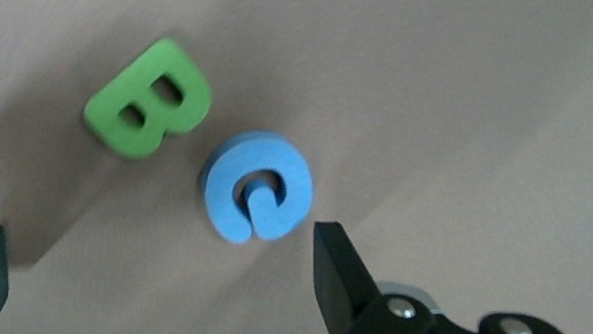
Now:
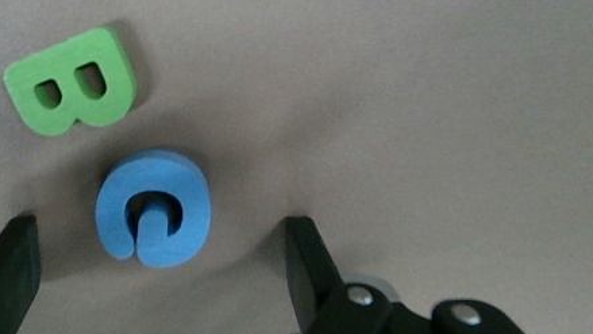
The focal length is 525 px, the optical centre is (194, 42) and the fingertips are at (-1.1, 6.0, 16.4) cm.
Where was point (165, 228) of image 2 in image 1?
[273, 200]
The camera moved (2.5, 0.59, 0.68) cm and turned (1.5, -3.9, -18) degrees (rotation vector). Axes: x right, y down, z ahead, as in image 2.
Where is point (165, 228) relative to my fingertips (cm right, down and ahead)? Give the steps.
Same point in image 1: (273, 200)
Lens distortion: small
With the camera's turn undone = (273, 200) rotated by (-1.5, 3.9, 18) degrees = (254, 239)
Shift in x = 254 - 165 = 89 px
Pixels from centre = 254 - 194 = 60 px
Depth = (focal length × move right - pixels from centre × move ahead) / shift = (525 × 2.5 - 60 × 0.68) / 89 = (1312.5 - 40.8) / 89 = 1271.7 / 89 = 14.3 cm
Right of the camera = (x - centre x) × depth / focal length = (165 - 194) × 14.3 / 525 = -0.8 cm
Down from the camera = (y - centre y) × depth / focal length = (228 - 42) × 14.3 / 525 = 5.1 cm
From the fingertips = (right, down, depth) - fingertips = (-0.8, 5.1, 14.3) - (-1.1, 6.0, 16.4) = (0.3, -0.9, -2.1) cm
If I closed now, would that point be between the fingertips? maybe
